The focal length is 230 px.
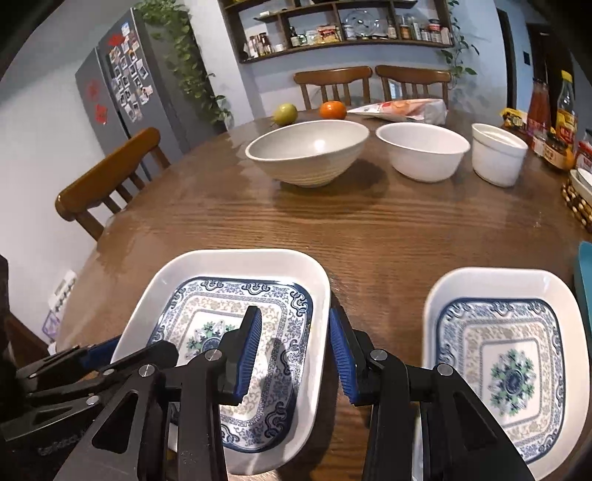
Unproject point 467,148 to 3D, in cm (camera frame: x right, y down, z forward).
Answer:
(18.2, -11.0, 16.9)

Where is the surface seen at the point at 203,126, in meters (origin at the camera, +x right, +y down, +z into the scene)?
(-0.559, -0.782, 1.176)

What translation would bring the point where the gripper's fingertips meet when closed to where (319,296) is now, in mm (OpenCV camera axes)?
(14, -10, 9)

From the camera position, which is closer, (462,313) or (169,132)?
(462,313)

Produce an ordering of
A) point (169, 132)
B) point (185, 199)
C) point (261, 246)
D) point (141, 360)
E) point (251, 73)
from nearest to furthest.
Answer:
1. point (141, 360)
2. point (261, 246)
3. point (185, 199)
4. point (169, 132)
5. point (251, 73)

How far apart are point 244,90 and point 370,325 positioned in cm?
148.1

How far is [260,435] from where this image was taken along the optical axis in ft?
0.305

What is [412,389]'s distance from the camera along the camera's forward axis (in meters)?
0.063

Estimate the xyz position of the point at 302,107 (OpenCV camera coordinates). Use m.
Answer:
(0.054, -0.945, 1.269)

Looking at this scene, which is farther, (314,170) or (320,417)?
(314,170)

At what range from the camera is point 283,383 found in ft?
0.368

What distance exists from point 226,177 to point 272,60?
4.271ft

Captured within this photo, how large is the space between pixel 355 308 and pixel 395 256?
0.174 ft

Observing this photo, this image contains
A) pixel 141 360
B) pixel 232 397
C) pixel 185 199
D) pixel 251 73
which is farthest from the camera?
pixel 251 73

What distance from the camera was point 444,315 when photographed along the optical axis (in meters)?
0.114

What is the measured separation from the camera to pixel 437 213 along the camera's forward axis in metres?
0.181

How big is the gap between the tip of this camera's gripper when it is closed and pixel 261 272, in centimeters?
5.2

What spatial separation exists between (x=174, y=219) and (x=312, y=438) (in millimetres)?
296

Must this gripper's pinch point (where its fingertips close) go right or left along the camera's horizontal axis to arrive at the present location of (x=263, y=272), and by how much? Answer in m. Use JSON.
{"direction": "left", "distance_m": 0.024}

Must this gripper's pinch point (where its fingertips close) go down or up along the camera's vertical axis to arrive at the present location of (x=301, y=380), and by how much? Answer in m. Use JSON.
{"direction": "down", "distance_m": 0.033}

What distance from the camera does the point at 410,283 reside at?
140 millimetres

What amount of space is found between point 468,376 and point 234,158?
45.4 centimetres

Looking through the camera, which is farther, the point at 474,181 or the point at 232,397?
the point at 474,181

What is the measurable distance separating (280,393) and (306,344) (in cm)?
3.3

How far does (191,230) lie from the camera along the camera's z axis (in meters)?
0.250

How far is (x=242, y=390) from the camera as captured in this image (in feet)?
0.221

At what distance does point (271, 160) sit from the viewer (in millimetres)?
193
